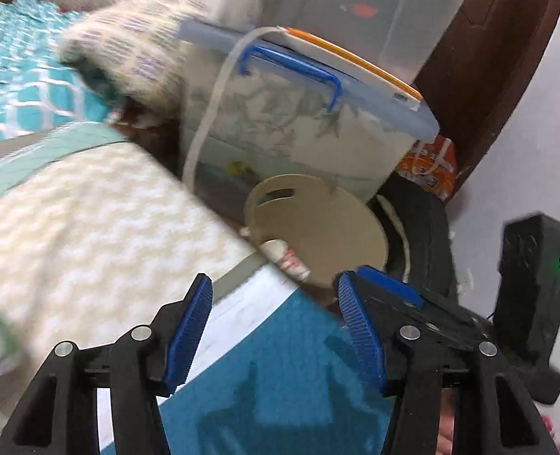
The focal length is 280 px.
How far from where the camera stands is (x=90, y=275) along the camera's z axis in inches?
8.72

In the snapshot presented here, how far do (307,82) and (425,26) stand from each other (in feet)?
0.758

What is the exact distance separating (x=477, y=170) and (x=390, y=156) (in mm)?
861

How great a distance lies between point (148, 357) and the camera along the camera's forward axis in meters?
0.068

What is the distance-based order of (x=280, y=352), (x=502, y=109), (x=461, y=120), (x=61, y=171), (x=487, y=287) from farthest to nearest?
1. (x=461, y=120)
2. (x=502, y=109)
3. (x=487, y=287)
4. (x=61, y=171)
5. (x=280, y=352)

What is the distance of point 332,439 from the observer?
18.5 cm

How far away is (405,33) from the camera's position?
0.331 meters

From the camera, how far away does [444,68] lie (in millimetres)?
886

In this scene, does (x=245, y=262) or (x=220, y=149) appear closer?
(x=245, y=262)

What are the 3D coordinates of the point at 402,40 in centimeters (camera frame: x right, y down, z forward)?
(19.8, -29.7, 34.2)

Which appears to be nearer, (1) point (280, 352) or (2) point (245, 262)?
(1) point (280, 352)

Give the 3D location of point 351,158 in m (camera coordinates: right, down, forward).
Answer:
(0.116, -0.110, 0.433)

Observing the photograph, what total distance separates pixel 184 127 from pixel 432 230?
0.784 meters

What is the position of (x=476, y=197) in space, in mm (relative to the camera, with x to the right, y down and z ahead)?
(794, -108, 920)

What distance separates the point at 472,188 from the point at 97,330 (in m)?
1.261

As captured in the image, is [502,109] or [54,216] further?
[502,109]

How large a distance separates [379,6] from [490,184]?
0.872 meters

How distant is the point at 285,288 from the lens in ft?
0.915

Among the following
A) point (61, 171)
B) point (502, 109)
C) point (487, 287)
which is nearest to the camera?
point (61, 171)

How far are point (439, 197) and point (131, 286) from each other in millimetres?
1204

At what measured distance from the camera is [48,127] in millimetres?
333

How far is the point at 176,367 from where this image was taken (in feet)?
0.224

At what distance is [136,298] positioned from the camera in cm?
22.5
